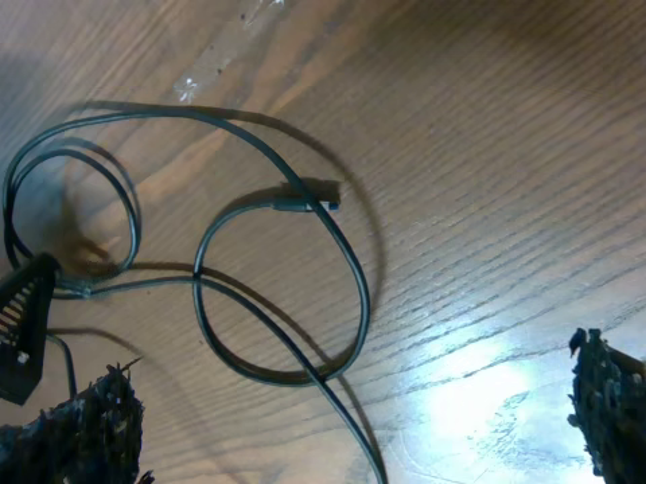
I want to know how far the spot at pixel <37, 186> is from the spot at pixel <350, 414>. Report lengths in centimetres.
27.7
how far between the spot at pixel <339, 358> and the spot at pixel <27, 414>
Report lengths in centimetres.
32.1
depth from camera for the spot at pixel <308, 237>
Report lengths in centimetres.
23.7
Check if the spot at pixel <339, 358> is closer to camera than the spot at pixel <14, 246>.
Yes
Work out whether the spot at pixel <37, 186> or the spot at pixel <150, 172> is the more distant one.
spot at pixel <37, 186>
Tell me if the spot at pixel <27, 414> is nearer to the camera than 86 centimeters.
Yes
The spot at pixel <308, 237> and the spot at pixel <150, 172>: distance? Report lengths in centimetres.
11.6
Camera-to-spot at pixel <350, 414> range? Report lengths in centimetres.
24.8
